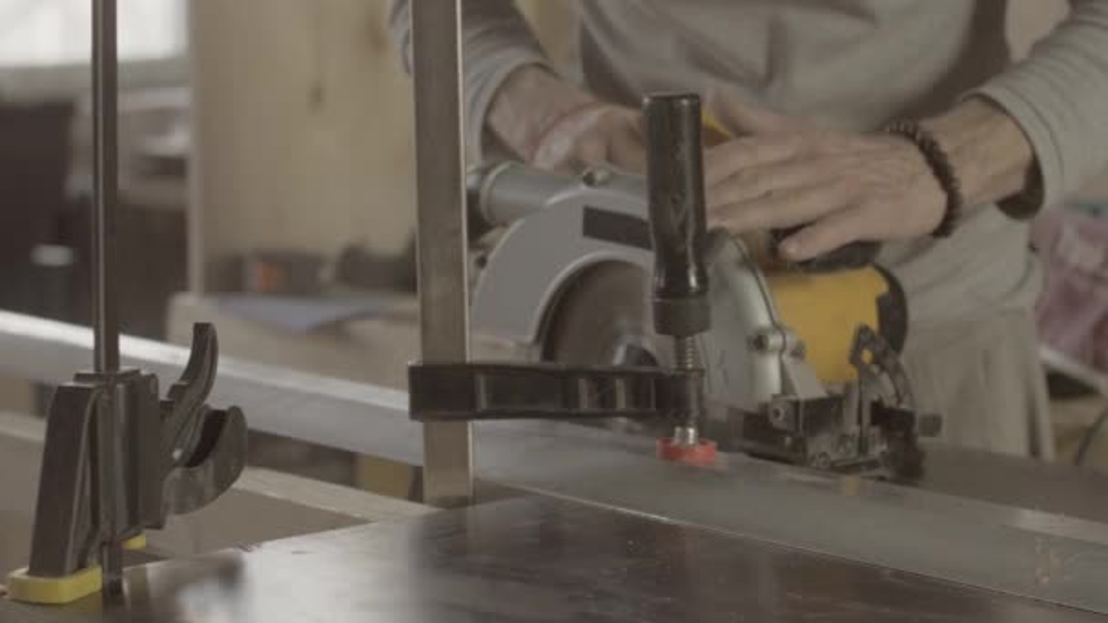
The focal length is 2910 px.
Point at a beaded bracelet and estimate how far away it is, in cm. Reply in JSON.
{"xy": [937, 170], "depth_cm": 171.7}
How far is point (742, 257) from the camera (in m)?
1.576
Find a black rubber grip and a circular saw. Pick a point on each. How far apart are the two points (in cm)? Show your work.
Black rubber grip: at (677, 214), depth ≈ 144.2 cm
Circular saw: at (757, 334), depth ≈ 154.8 cm
Difference in the image plane ≈ 7.7 cm
Depth difference = 154.8 − 144.2 = 10.6 cm
Distance = √(difference in the image plane² + depth difference²) = √(7.7² + 10.6²) = 13.1 cm
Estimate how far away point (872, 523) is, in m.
1.407
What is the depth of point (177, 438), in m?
1.319
